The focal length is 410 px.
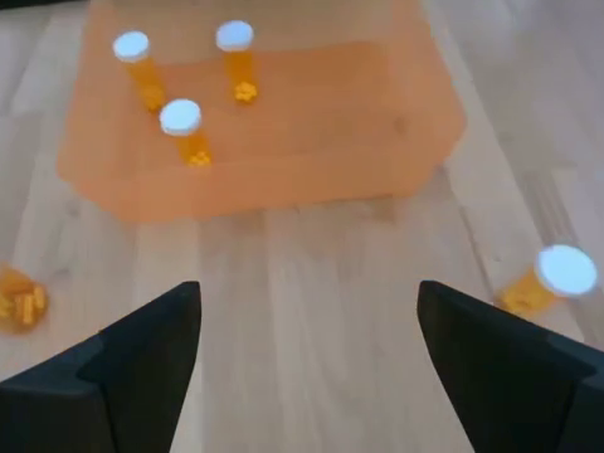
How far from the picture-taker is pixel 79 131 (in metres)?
0.262

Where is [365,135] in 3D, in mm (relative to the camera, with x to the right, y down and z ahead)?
(50, -72, 329)

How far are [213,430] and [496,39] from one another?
39.0 centimetres

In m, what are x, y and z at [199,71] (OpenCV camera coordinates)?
(-0.094, -0.141, 0.365)

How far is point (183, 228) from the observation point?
29.3cm

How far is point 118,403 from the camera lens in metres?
0.061

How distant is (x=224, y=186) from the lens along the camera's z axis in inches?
10.33

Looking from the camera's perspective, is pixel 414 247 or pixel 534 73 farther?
pixel 534 73

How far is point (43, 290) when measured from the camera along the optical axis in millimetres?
271

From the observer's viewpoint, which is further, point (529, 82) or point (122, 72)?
point (529, 82)

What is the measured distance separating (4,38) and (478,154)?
1.523ft

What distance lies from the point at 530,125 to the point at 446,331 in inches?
11.63

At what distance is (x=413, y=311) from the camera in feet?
0.865

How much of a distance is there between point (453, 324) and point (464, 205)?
225mm

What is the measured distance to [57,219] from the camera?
11.75 inches

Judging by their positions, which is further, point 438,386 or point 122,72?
point 122,72

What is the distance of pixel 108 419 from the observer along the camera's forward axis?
0.192 ft

